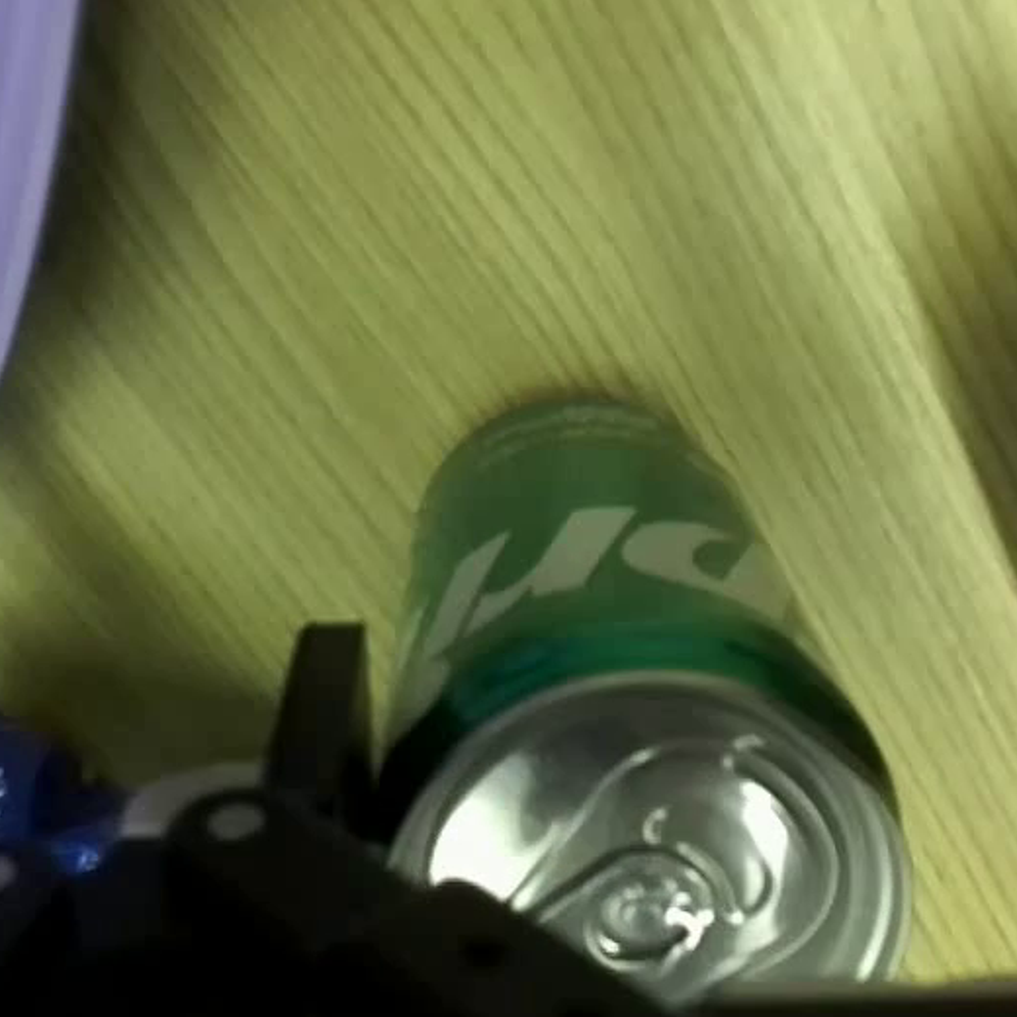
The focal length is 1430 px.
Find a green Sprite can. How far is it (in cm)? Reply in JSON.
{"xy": [634, 775], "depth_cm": 13.7}
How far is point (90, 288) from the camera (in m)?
0.227
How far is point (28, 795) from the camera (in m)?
0.202
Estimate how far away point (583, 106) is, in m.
0.217
